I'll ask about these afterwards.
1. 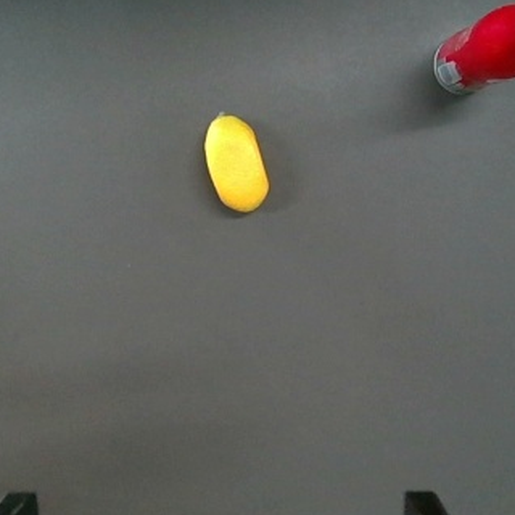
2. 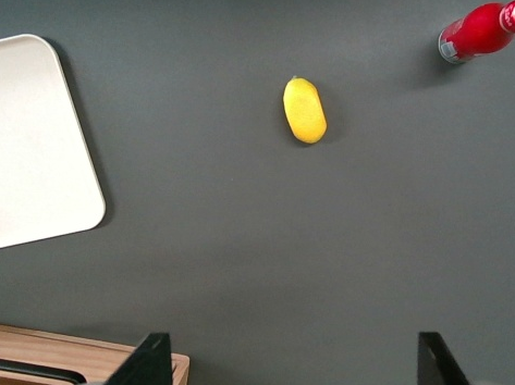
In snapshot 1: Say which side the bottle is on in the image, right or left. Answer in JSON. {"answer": "right"}
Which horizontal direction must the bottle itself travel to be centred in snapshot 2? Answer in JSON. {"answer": "left"}
